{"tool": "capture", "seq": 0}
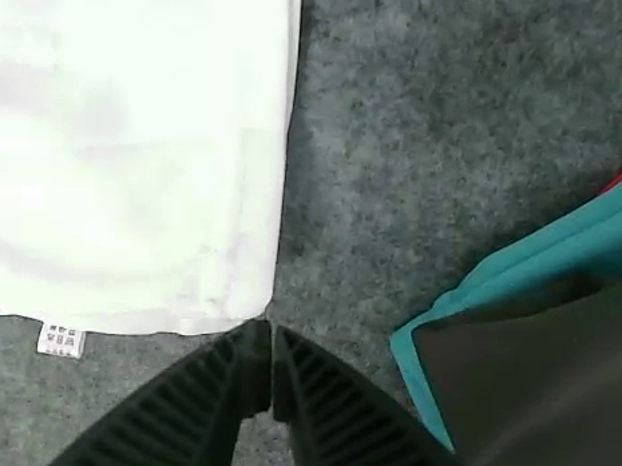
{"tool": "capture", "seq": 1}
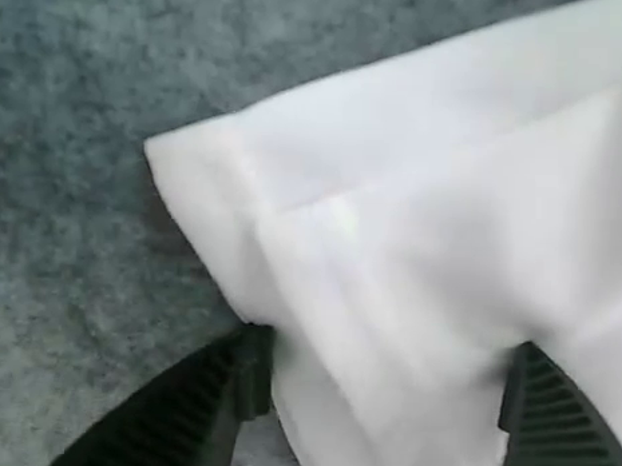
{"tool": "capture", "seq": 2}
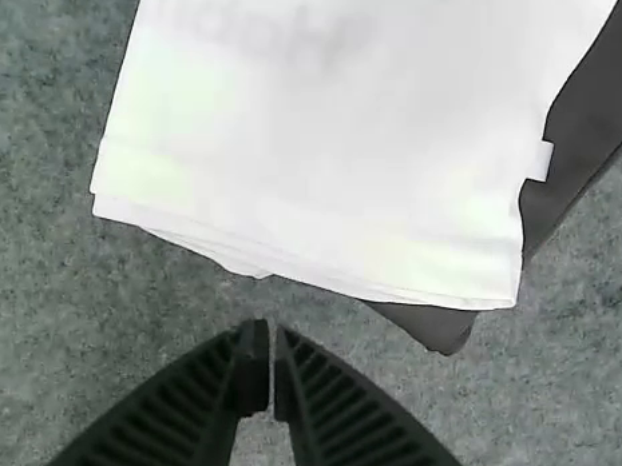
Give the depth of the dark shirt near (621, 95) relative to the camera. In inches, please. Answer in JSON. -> {"answer_in": 8.4}
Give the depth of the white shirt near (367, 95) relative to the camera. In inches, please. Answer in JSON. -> {"answer_in": 7.8}
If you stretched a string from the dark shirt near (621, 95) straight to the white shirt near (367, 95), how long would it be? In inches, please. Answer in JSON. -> {"answer_in": 3.6}
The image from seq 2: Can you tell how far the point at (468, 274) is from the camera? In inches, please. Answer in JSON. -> {"answer_in": 7.8}
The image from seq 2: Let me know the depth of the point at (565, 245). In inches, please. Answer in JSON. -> {"answer_in": 11.3}
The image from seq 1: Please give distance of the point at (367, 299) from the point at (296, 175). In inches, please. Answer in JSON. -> {"answer_in": 1.0}
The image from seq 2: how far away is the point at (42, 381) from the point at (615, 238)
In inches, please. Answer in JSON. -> {"answer_in": 10.7}
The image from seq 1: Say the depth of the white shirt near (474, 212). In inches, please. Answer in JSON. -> {"answer_in": 3.9}
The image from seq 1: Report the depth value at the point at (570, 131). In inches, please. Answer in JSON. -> {"answer_in": 3.6}
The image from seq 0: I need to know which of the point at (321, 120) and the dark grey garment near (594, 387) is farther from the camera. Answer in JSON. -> {"answer": "point at (321, 120)"}
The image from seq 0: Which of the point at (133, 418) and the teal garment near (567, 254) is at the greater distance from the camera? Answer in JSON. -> {"answer": "teal garment near (567, 254)"}
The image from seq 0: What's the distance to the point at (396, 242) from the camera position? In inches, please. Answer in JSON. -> {"answer_in": 7.7}
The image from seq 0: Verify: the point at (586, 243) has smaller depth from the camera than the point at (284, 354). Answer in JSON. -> {"answer": false}
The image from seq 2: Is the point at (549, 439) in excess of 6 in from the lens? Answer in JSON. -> {"answer": true}
